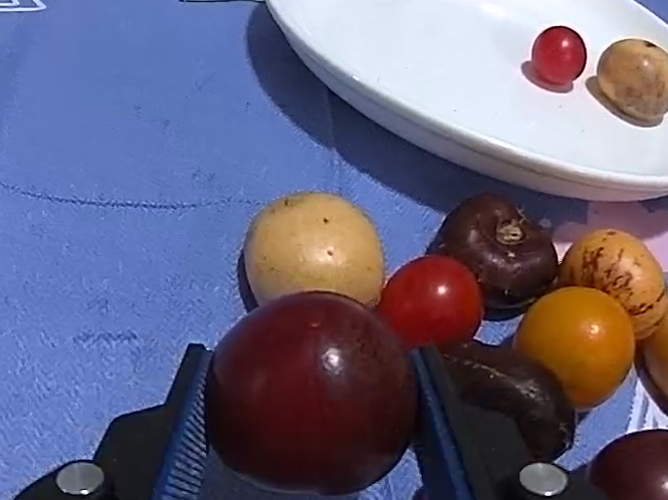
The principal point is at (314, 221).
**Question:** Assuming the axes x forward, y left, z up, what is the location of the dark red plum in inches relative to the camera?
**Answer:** (3.8, 0.0, -1.2)

